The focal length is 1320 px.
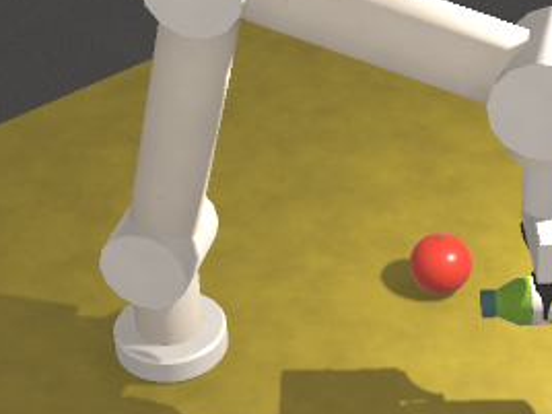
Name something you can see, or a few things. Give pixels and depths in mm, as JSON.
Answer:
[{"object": "bottle", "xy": [528, 301], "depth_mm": 1324}]

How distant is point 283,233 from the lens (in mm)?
1713

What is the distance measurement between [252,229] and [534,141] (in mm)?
609

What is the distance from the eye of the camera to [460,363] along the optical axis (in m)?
1.502

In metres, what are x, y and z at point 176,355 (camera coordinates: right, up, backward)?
(-0.113, -0.167, -1.481)

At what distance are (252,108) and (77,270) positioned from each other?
43.2cm

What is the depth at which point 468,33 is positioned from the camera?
3.852 ft

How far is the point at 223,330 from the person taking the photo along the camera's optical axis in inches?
59.65

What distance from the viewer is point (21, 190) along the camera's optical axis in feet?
5.951

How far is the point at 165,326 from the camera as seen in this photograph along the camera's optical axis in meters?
1.477

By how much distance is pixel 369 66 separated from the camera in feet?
6.720

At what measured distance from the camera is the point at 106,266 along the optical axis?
4.673 ft

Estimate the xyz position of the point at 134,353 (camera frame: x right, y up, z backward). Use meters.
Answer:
(-0.159, -0.165, -1.486)
